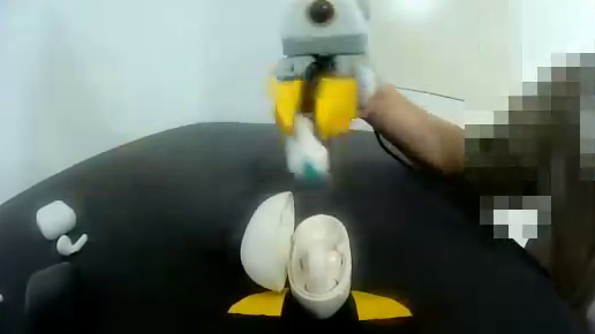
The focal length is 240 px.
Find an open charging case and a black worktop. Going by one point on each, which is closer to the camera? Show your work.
Open charging case: pixel (318, 265), depth ~ 9.2 cm
Black worktop: pixel (151, 243), depth ~ 14.5 cm
Comparison: 9.2 < 14.5
Closer to the camera: open charging case
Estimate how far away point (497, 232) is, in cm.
18.5
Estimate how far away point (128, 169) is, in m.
0.287
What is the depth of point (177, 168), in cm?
30.4
